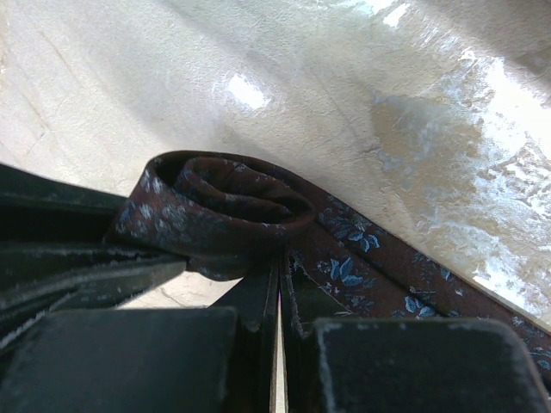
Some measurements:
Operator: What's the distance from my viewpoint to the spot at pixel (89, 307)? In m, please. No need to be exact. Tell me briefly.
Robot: 0.09 m from the camera.
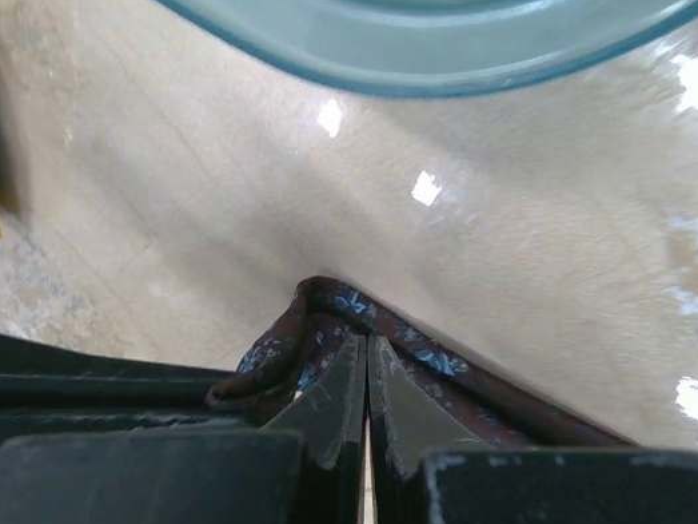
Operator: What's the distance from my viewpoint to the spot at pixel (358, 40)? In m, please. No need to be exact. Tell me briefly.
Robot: 0.09 m from the camera.
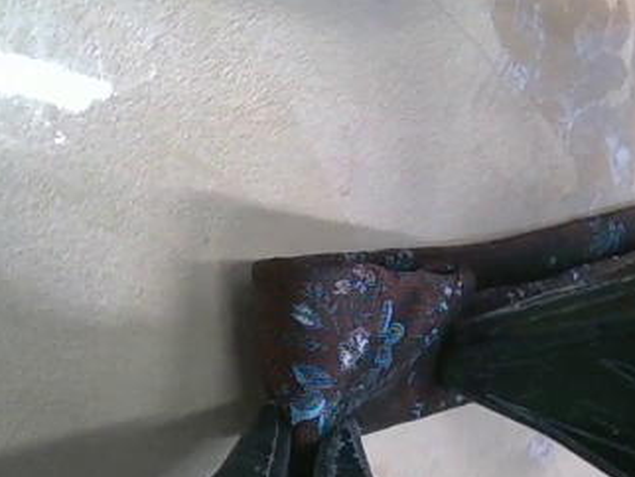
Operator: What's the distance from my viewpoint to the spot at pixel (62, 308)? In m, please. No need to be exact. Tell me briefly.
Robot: 0.13 m from the camera.
